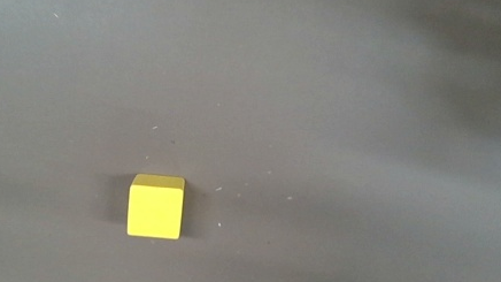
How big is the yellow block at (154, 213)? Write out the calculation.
Actual size ≈ 6.0 cm
Edge pixels: (152, 236), (158, 175)
Apparent size = √((158 - 152)² + (236 - 175)²) = 61 px
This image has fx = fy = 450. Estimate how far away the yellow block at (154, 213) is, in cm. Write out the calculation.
Distance = focal length · actual size / apparent size = 450 · 6.0 / 61 = 44.3 cm
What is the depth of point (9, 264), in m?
0.48
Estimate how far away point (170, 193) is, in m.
0.41
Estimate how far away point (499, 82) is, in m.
0.43
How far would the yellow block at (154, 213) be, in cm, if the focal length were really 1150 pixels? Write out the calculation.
Distance = focal length · actual size / apparent size = 1150 · 6.0 / 61 = 113.1 cm
